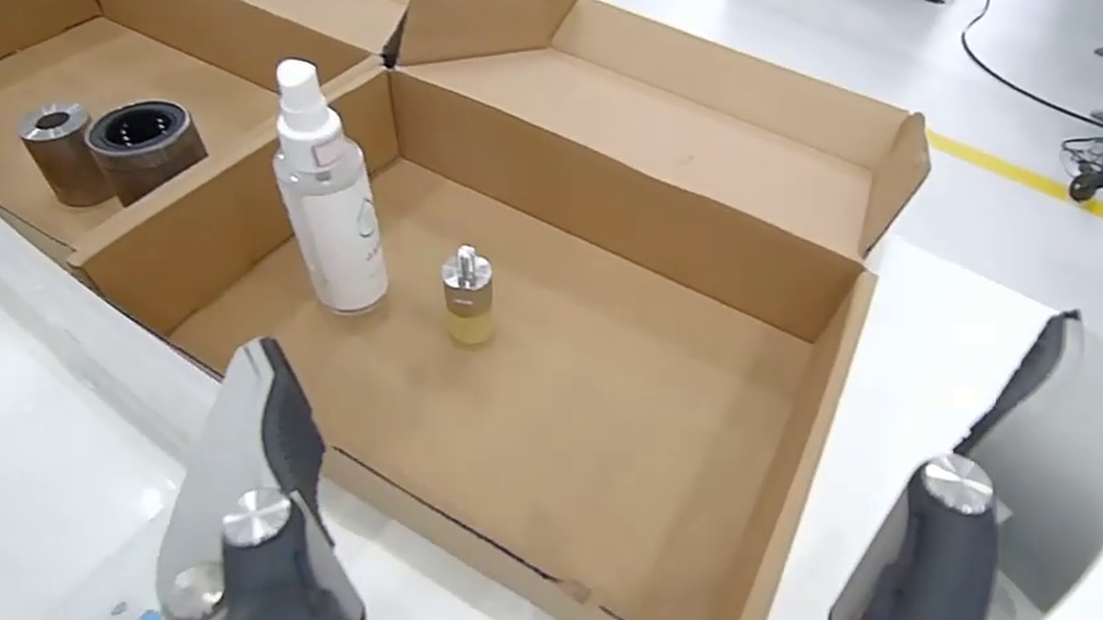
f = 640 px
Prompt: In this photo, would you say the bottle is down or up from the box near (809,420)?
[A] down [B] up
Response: B

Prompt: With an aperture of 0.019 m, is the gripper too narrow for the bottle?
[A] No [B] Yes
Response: B

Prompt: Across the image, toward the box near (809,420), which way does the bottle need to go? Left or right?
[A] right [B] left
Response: A

